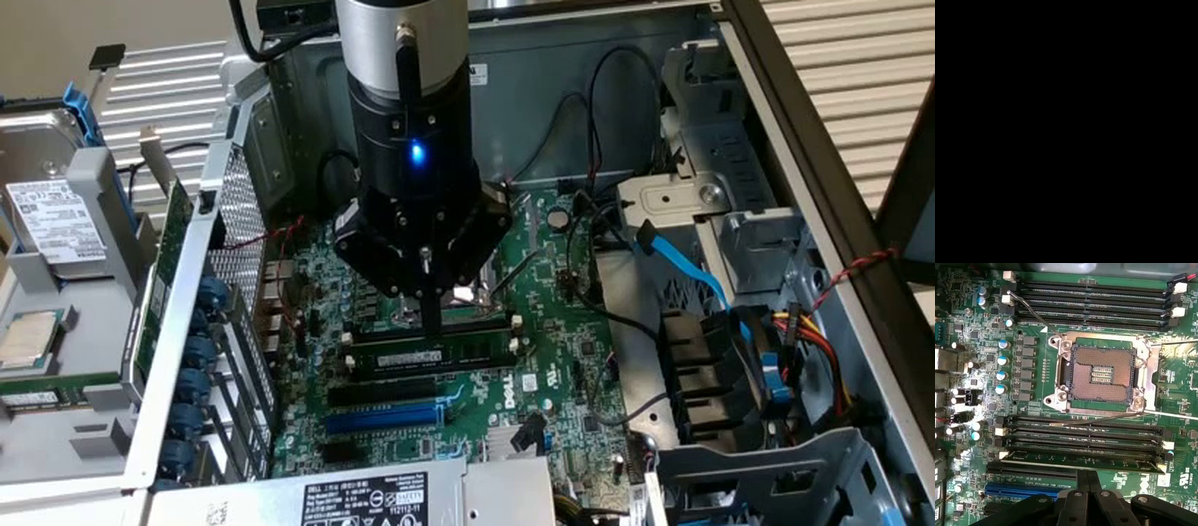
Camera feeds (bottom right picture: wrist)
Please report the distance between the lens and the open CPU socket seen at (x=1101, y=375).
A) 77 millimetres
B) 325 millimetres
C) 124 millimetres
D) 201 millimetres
D

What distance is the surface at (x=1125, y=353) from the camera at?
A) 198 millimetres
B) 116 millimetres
A

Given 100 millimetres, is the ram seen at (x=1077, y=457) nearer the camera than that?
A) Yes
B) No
B

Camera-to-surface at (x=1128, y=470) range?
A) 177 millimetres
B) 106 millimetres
A

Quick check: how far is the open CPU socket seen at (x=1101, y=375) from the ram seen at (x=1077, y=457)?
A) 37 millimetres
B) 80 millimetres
B

